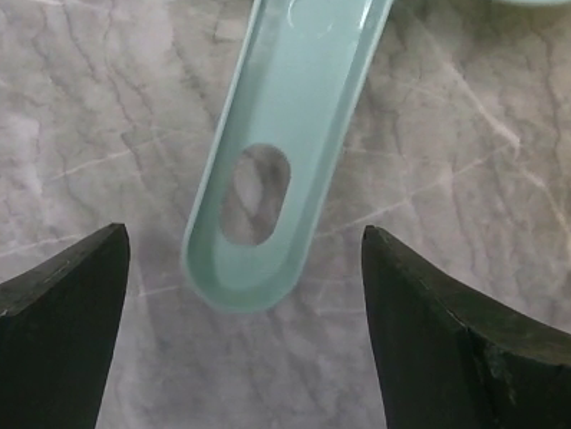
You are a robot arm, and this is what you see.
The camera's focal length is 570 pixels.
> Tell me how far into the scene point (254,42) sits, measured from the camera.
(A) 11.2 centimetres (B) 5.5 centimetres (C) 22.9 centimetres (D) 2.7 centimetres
A
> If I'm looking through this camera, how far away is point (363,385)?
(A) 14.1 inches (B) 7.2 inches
B
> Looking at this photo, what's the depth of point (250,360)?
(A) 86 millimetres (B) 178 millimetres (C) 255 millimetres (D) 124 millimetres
B
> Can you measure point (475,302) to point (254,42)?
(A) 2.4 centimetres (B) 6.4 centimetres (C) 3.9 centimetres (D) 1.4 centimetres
B
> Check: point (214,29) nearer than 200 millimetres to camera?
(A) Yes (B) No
A
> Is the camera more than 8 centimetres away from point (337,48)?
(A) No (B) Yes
B
